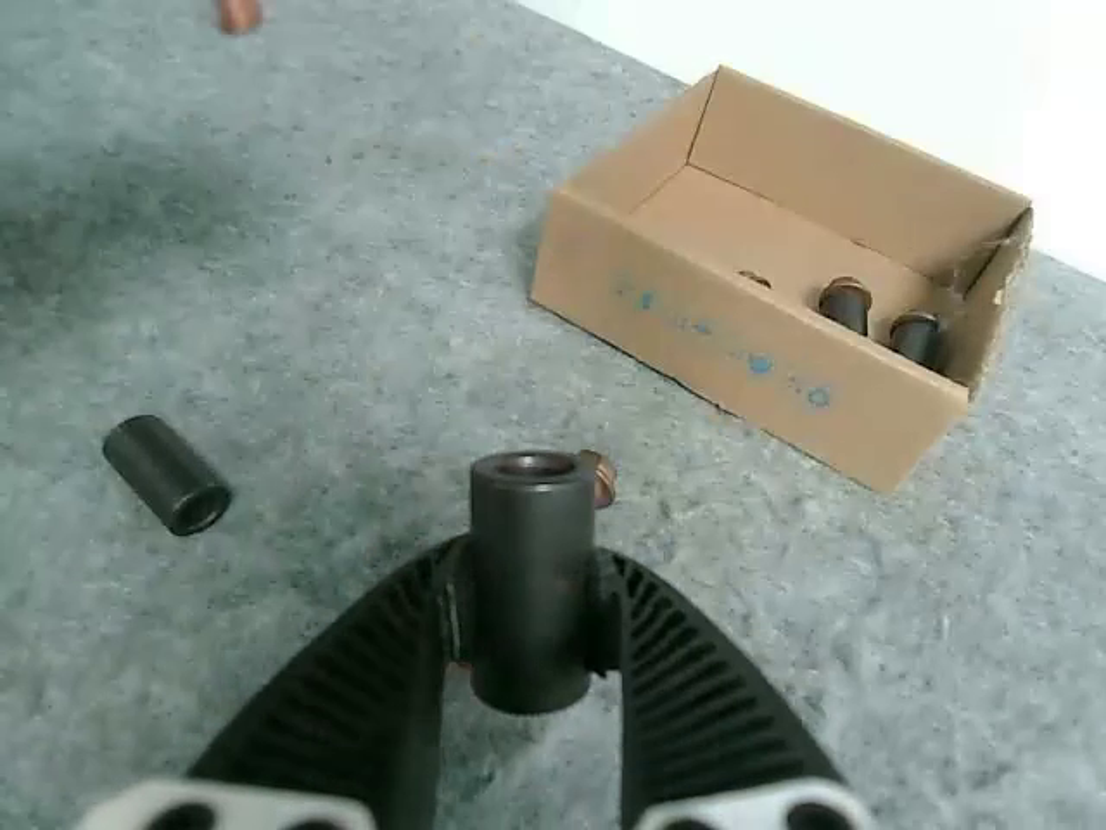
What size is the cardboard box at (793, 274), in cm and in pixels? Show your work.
Actual size ≈ 15.2 cm
Edges: (573, 178), (987, 359)
Size in the image = √((987 - 573)² + (359 - 178)²) = 452 px
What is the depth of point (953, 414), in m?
0.235
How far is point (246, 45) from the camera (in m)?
0.397
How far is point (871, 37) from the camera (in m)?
0.395
